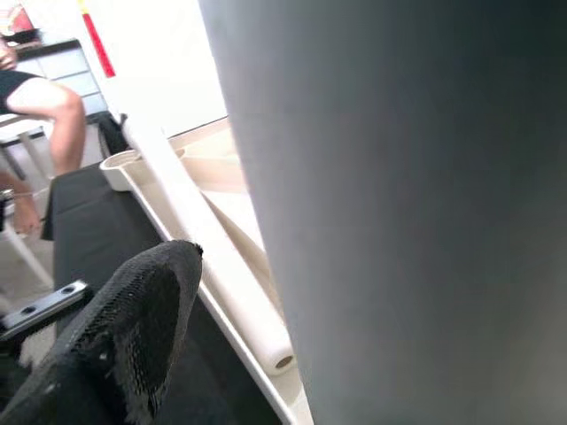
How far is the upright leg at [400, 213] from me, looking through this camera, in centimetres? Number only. 4.2
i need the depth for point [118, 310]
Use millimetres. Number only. 64
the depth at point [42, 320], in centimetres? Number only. 18.3
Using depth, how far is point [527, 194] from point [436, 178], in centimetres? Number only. 1.0
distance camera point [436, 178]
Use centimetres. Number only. 3.9
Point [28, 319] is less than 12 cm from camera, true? No.
